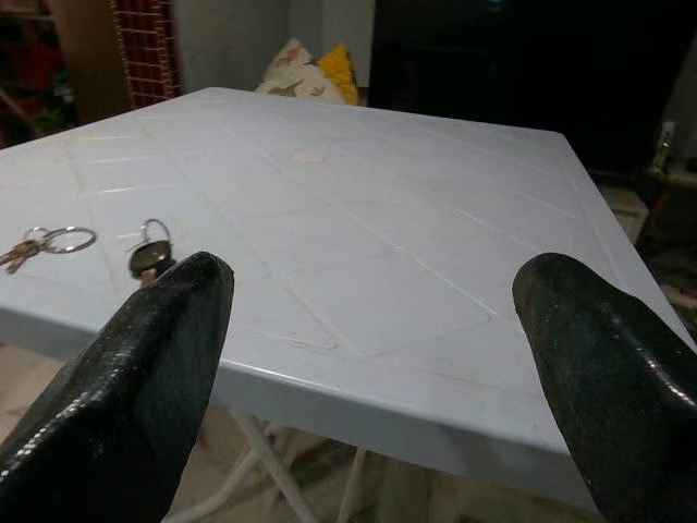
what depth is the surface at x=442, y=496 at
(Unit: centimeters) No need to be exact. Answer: 93 centimeters
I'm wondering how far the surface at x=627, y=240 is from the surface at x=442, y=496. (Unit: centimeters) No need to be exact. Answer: 71 centimeters
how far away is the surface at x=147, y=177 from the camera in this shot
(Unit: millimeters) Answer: 531 millimeters
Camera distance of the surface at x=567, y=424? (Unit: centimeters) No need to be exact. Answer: 8 centimeters
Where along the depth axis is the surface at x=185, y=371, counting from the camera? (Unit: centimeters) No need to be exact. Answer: 7 centimeters
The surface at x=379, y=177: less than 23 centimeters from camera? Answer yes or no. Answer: no
